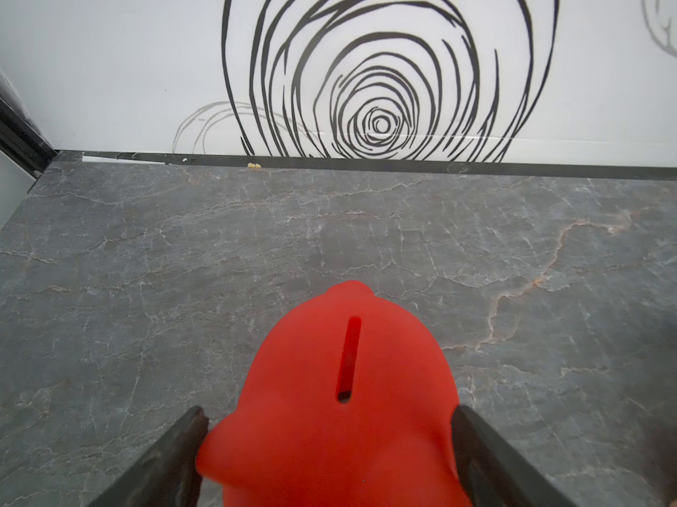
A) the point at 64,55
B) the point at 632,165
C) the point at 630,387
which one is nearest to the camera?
the point at 630,387

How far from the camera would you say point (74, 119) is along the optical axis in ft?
1.10

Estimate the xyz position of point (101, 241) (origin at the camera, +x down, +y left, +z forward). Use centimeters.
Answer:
(-1.1, 23.1, 26.9)

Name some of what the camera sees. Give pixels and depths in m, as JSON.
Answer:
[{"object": "red piggy bank", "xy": [348, 395], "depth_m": 0.101}]

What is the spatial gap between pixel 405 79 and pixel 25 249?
40.2cm

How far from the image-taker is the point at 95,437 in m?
0.19

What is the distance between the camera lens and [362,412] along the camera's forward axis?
0.09m

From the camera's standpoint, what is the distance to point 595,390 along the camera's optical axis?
0.664 ft

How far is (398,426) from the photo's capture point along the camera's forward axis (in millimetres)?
93

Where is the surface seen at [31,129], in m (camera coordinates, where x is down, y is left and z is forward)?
(-0.143, 0.377, 0.338)

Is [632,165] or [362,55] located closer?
[362,55]

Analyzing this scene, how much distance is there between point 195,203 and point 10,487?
0.23 meters

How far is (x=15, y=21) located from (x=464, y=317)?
19.10 inches

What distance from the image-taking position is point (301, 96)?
0.986 feet

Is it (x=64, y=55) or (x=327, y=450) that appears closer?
(x=327, y=450)

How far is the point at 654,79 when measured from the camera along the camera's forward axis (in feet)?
0.87

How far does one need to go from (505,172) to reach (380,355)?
0.28 meters

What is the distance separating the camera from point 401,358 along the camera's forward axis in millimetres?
110
